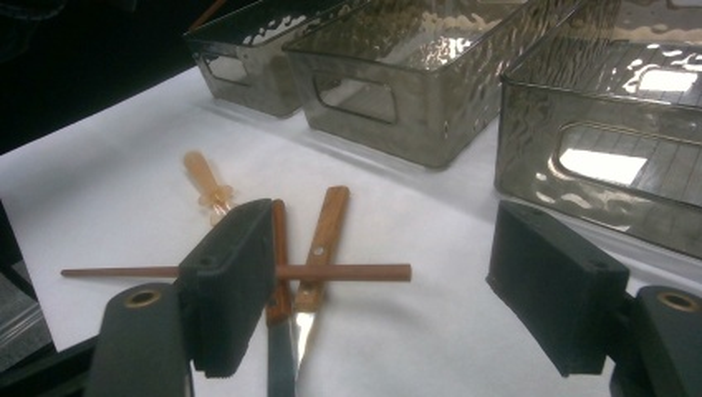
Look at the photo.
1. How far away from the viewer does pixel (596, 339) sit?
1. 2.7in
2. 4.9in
1. 2.7in
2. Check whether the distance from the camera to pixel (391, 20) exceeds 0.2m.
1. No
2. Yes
2. Yes
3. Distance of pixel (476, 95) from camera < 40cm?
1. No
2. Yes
2. Yes
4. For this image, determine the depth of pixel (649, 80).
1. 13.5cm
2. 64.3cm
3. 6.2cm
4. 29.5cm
4. 29.5cm
